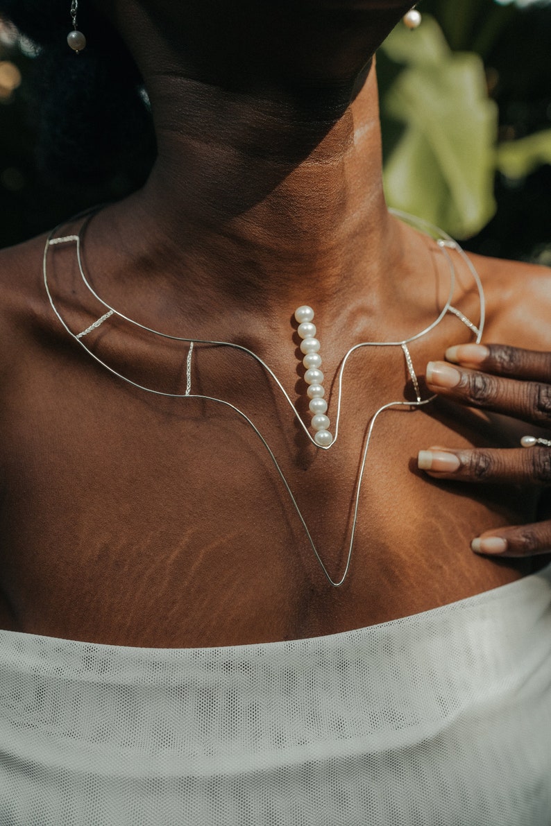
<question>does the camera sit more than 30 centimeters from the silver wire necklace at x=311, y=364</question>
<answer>Yes.</answer>
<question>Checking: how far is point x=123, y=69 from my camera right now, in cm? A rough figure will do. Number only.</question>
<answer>56</answer>
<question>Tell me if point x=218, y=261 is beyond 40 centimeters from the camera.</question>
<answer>Yes.</answer>
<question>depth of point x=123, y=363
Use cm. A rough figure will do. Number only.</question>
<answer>51</answer>
